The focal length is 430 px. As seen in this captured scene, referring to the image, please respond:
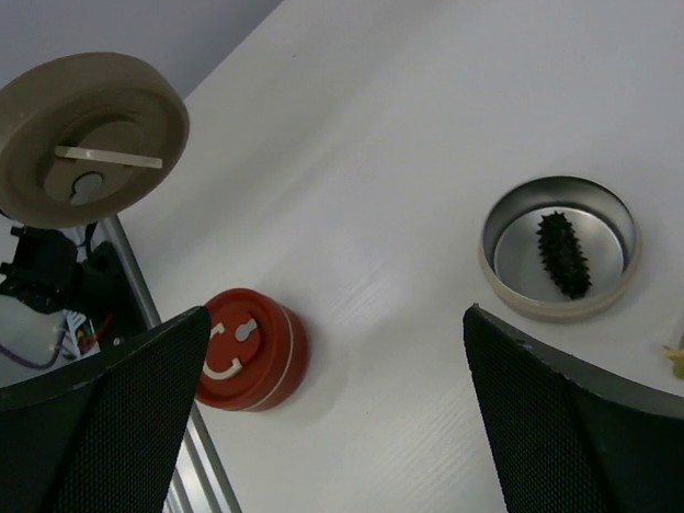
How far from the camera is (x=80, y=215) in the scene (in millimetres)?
270

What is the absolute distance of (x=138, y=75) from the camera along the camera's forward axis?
22.6 cm

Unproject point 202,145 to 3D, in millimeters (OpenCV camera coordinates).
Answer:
(-213, -169, 653)

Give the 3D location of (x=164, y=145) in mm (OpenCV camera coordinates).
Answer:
(-112, -70, 272)

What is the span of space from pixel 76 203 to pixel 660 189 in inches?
17.25

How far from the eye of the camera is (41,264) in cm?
48.1

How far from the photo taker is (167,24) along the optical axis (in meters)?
0.69

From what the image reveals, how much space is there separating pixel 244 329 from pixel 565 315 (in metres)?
0.27

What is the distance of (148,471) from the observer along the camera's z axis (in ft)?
0.33

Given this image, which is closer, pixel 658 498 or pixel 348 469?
pixel 658 498

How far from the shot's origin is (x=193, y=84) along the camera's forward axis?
0.78 meters

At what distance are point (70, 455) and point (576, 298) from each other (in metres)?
0.36

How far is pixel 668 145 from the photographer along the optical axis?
0.36 metres

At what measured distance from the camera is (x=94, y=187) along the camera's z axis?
0.26m

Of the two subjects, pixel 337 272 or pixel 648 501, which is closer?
pixel 648 501

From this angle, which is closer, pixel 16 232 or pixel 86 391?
pixel 86 391

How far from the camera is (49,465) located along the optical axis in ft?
0.22

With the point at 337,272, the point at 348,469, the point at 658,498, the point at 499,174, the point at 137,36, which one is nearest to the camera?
the point at 658,498

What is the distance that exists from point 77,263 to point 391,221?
1.320ft

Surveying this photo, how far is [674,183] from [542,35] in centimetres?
21.9

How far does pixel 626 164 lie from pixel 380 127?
256 mm

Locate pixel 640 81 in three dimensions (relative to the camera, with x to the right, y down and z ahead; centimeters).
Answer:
(27.7, -16.2, 39.3)

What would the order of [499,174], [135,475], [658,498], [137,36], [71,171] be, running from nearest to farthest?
[658,498] < [135,475] < [71,171] < [499,174] < [137,36]
